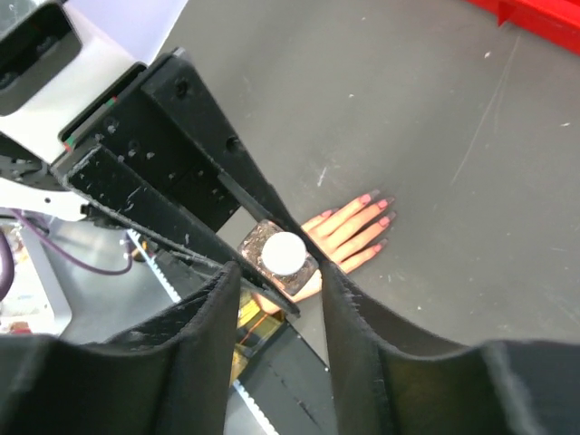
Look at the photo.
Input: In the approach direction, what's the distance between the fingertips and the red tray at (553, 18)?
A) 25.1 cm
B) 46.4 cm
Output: A
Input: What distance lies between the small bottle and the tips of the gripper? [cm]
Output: 0.6 cm
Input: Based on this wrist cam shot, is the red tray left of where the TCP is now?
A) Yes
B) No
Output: B
